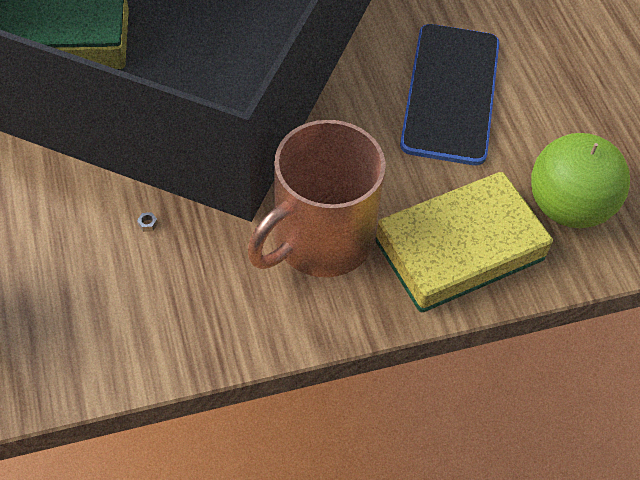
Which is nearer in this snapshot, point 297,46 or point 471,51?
point 297,46

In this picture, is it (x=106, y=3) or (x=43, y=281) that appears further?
(x=106, y=3)

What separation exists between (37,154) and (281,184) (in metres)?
0.231

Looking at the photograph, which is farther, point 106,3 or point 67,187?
point 106,3

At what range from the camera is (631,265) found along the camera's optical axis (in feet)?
2.377

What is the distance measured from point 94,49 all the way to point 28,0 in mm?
76

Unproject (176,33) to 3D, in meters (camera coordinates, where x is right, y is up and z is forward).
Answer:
(-0.125, 0.180, 0.833)

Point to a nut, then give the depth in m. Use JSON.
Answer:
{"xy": [147, 226], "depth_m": 0.718}

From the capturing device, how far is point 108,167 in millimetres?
749

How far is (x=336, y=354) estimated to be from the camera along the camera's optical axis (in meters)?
0.674

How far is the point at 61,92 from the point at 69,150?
72 mm

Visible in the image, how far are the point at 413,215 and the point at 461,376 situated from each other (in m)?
1.051

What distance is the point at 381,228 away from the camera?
27.66 inches

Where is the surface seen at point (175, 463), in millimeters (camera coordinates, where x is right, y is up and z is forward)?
(-242, -374, 1600)

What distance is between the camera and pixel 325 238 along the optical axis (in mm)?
664

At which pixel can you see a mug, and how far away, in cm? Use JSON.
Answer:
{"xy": [324, 178], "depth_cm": 72.7}

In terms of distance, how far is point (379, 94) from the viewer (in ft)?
2.650

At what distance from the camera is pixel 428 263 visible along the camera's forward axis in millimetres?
685

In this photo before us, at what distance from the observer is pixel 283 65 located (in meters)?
0.667
